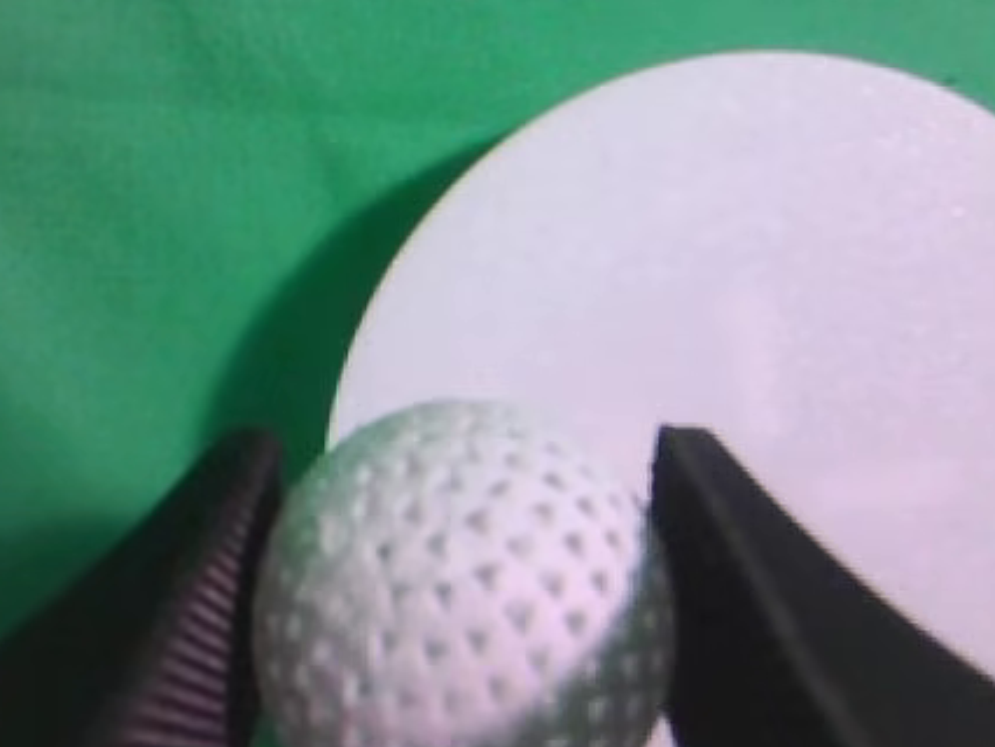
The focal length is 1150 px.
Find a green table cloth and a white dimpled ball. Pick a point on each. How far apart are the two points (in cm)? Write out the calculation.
Green table cloth: at (57, 45), depth ≈ 18.6 cm
White dimpled ball: at (463, 601), depth ≈ 9.6 cm
Difference in the image plane ≈ 8.8 cm
Depth difference = 18.6 - 9.6 = 9.0 cm
Distance = sqrt(difference in the image plane^2 + depth difference^2) = sqrt(8.8^2 + 9.0^2) = 12.6 cm
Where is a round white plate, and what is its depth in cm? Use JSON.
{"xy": [825, 327], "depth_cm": 16.5}
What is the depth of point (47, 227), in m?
0.184
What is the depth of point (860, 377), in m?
0.165
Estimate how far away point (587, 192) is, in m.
0.164
